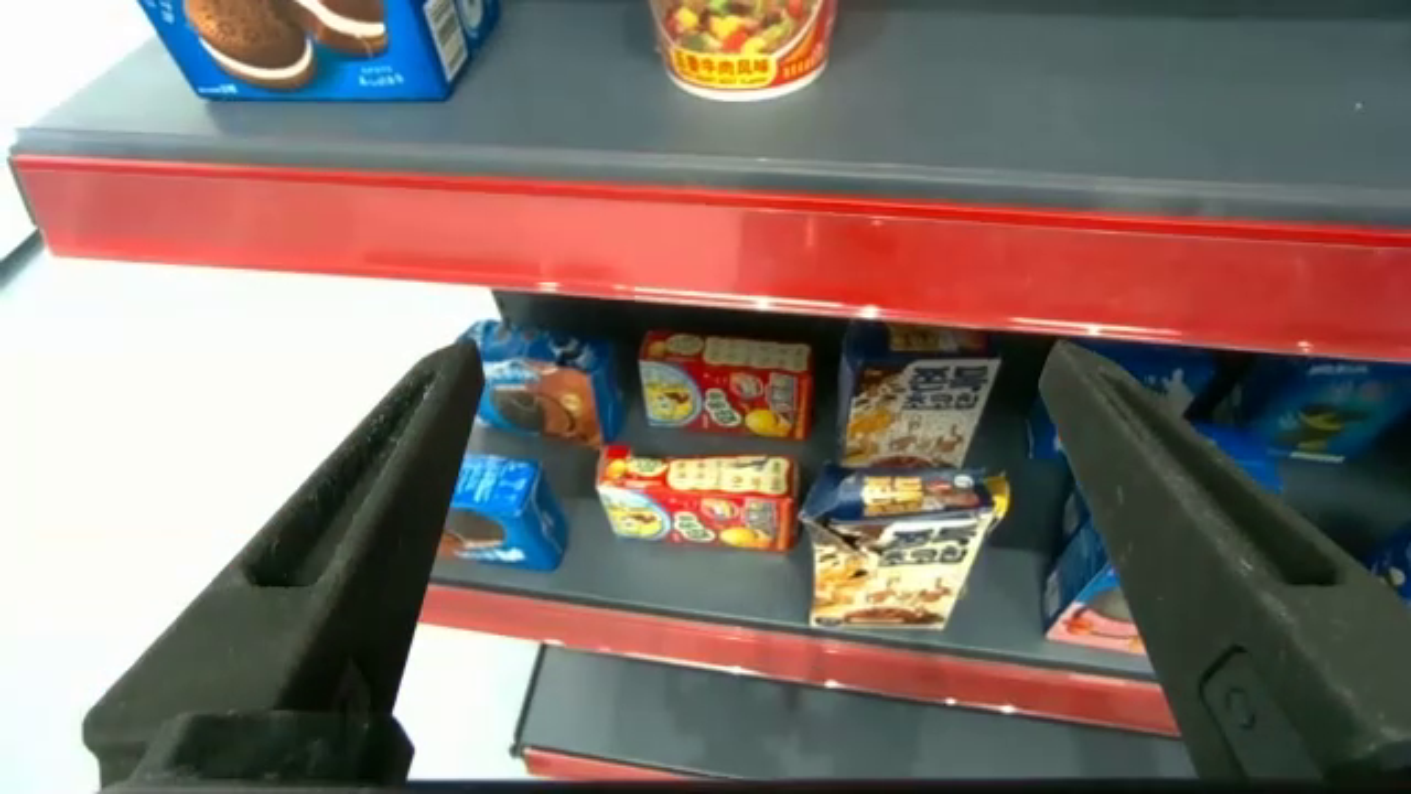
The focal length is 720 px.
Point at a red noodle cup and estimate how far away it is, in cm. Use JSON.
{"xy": [741, 47], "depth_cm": 24.4}
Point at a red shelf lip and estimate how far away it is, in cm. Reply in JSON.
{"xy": [1251, 285], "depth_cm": 21.7}
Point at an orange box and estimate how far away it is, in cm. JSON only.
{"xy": [713, 499], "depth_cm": 52.6}
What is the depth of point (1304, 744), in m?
0.070
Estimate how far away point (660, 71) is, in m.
0.276
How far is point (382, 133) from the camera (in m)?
0.255
